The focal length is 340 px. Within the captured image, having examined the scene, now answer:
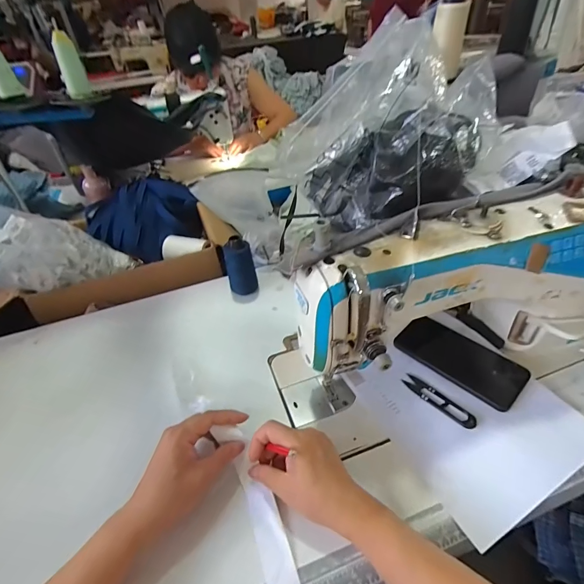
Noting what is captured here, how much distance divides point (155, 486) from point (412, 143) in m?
0.443

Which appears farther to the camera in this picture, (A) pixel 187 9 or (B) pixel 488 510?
(A) pixel 187 9

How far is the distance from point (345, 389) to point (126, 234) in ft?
2.142

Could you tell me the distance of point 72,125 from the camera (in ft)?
2.589

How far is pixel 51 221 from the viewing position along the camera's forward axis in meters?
0.612

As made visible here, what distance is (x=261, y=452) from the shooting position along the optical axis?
0.385m

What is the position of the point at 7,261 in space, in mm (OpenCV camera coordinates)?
(-495, -54, 598)

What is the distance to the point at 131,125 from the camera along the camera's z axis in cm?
83.8

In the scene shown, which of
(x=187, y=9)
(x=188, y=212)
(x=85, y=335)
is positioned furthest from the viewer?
(x=187, y=9)

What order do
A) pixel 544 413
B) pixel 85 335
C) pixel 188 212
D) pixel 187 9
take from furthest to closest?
pixel 187 9
pixel 188 212
pixel 85 335
pixel 544 413

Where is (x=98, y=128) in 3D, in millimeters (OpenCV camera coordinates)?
(-446, -377, 791)

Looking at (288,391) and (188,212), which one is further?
(188,212)

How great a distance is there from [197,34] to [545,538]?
155.5cm

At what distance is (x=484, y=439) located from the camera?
403mm

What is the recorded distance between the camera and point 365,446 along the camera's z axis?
1.370 feet

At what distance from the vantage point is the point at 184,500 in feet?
1.133

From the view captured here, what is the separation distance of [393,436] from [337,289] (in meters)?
0.224

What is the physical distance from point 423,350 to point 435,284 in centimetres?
30.2

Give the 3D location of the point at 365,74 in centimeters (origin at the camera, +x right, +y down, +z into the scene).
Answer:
(10.4, -30.7, 48.6)

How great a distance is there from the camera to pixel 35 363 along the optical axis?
0.566m

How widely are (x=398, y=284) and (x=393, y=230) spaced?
2.59 inches

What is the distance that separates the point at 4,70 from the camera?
0.691 metres

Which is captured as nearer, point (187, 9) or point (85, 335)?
point (85, 335)
